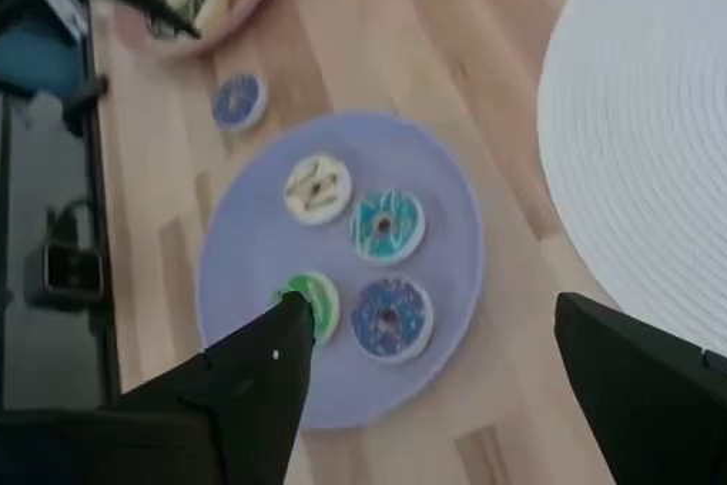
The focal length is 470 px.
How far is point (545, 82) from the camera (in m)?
0.292
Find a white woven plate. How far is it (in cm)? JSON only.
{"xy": [693, 87], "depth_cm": 25.7}
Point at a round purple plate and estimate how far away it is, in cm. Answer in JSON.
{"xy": [263, 248], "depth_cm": 32.4}
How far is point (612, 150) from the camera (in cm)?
26.3
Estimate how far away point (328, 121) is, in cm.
32.2
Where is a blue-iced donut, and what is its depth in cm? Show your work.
Pixel: (392, 318)
Edge pixels: (392, 278), (392, 363)
Apparent size = 363 − 278 = 85 px
Real size ≈ 4.7 cm
Depth = focal length × real size ÷ apparent size = 470 × 4.7 ÷ 85 = 26.0 cm
